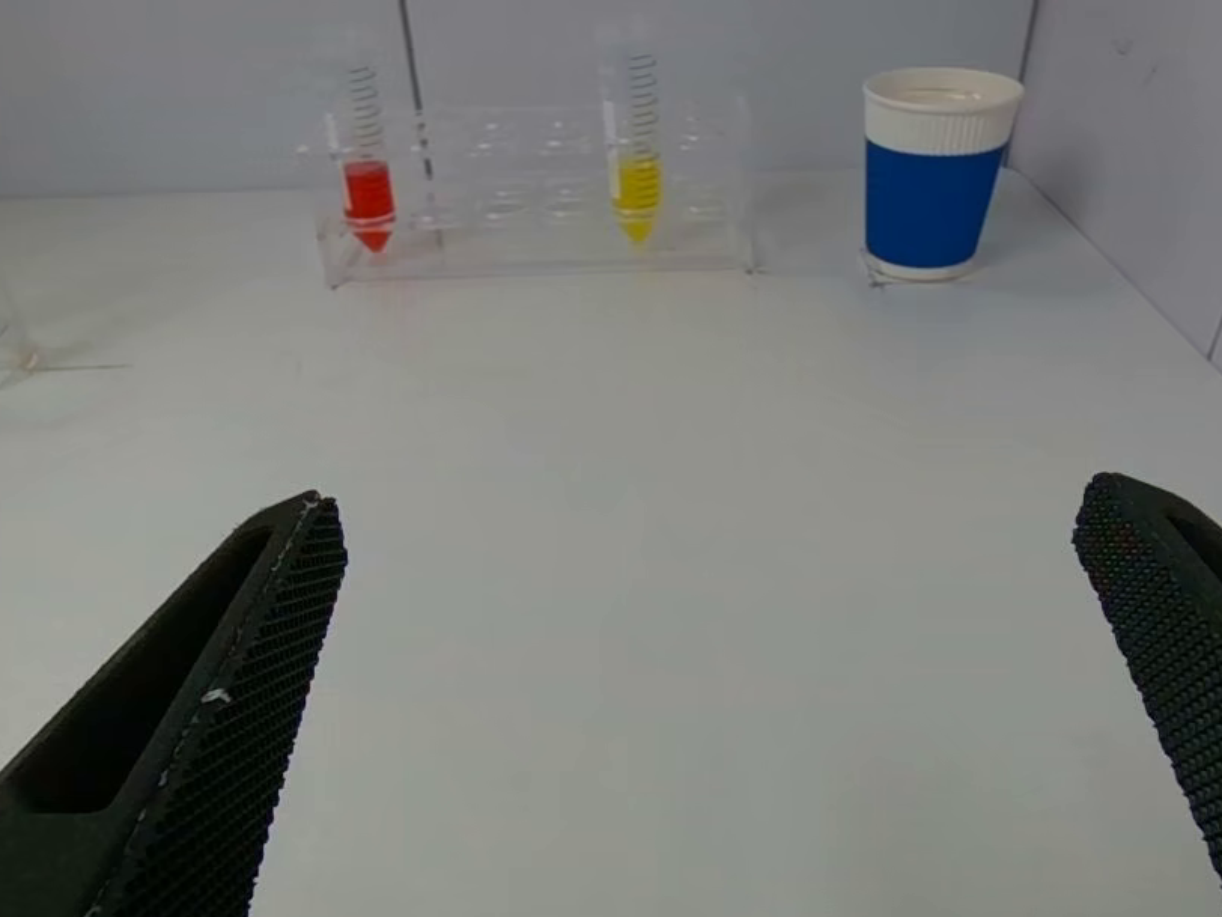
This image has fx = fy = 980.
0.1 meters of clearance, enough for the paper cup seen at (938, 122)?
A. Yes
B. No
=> A.
